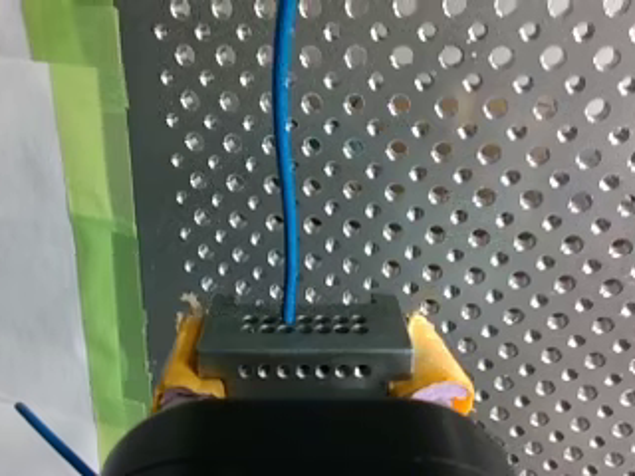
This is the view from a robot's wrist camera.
Which is nearer to us in this shot, pixel (68, 215) or pixel (32, 447)?
pixel (68, 215)
Work out how far pixel (590, 159) is from the camera's viewpoint. [cm] Roughly is fine.
26
Who's farther from the camera here, pixel (36, 227) or pixel (122, 92)?
pixel (36, 227)
Tell me the distance between the camera and pixel (197, 298). [cm] Roughly is fine.
34
How far off is pixel (590, 159) from pixel (48, 44), in cm? Roughly is fine.
26
What's the z-distance of pixel (48, 44) from the camera, in cm? Roughly is fine.
29
